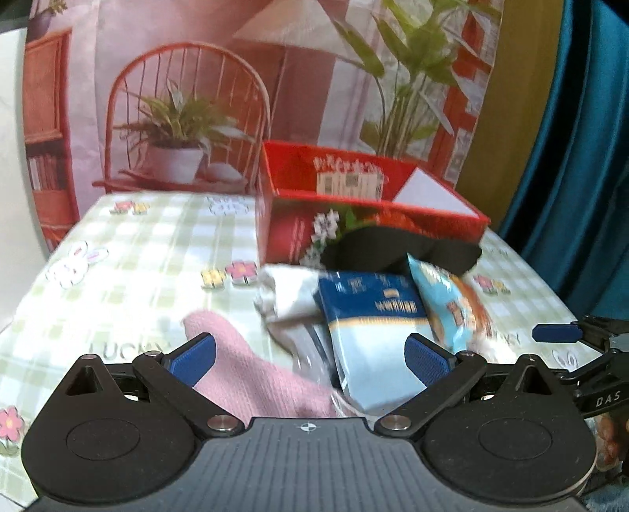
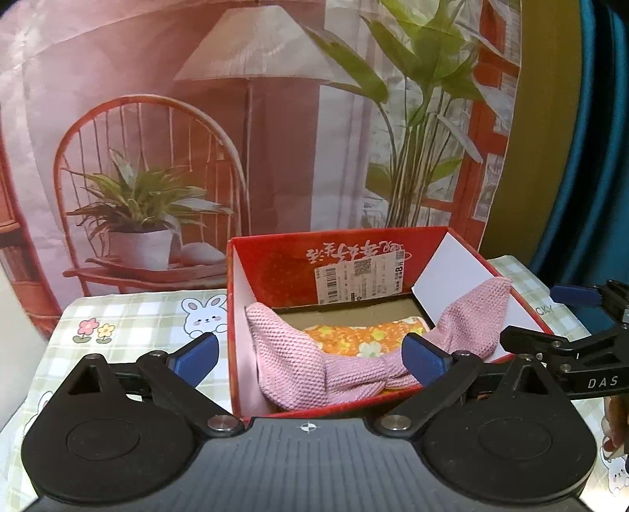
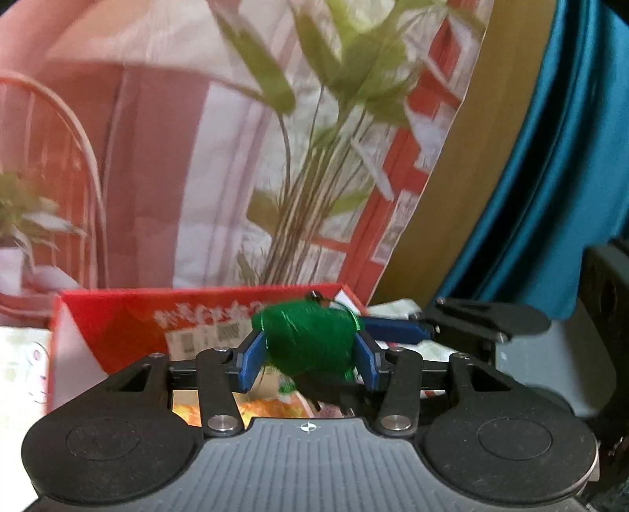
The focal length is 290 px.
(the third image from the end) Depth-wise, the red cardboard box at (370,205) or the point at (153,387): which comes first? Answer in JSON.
{"result": "point at (153,387)"}
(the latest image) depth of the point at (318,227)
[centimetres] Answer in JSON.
{"result_cm": 46.2}
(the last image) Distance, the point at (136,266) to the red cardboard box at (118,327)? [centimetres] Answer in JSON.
{"result_cm": 18.3}
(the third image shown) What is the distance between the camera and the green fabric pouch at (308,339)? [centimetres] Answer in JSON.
{"result_cm": 13.2}
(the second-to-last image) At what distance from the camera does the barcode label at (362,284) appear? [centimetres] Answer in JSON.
{"result_cm": 41.2}
